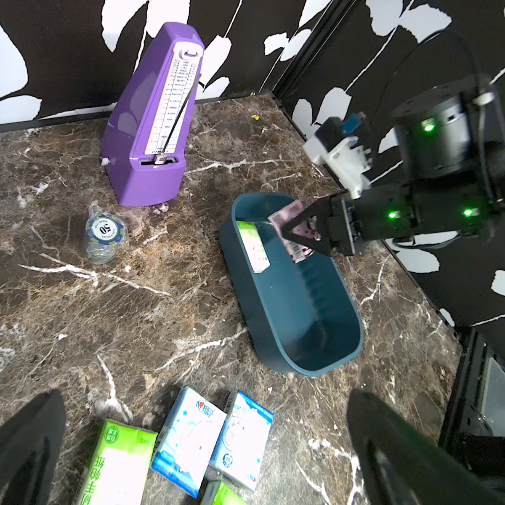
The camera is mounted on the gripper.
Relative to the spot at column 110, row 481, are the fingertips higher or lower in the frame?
higher
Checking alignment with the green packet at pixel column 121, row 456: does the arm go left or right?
left
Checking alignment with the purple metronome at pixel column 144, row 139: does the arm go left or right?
left
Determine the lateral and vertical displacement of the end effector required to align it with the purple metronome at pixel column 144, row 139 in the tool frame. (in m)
0.08 to the left, 0.04 up
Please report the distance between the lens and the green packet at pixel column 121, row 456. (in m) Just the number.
0.25
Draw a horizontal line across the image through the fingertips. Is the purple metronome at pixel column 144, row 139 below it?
no
